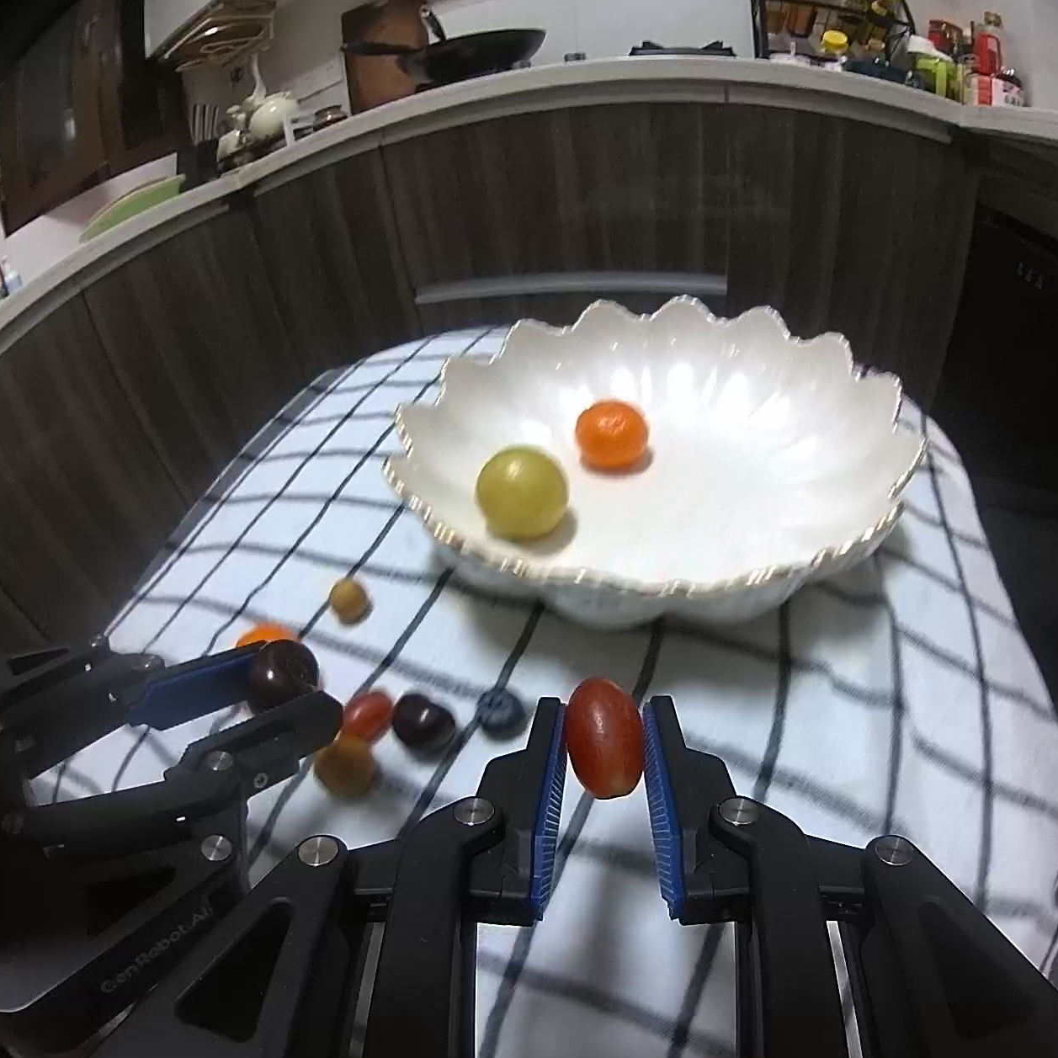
If the scalloped white bowl at (780,461) had to go to where the red oval fruit at (603,727) is, what would the move be in the camera's left/right, up/down and forward/back directions? I need it in cm. 11.0 left / 10.5 down / 18.6 back
To get to the green fruit at (518,488) in this view, which way must the scalloped white bowl at (780,461) slide, left or right? left
Given a 2 centimetres finger opening, is the green fruit at (518,488) narrow enough? (Y/N) N.
Looking at the picture, is the red oval fruit at (603,727) down or up from the green fruit at (518,488)? Just say which. down
From the camera's point of view, does the red oval fruit at (603,727) need to move closer or farther to get to the green fruit at (518,488)? farther
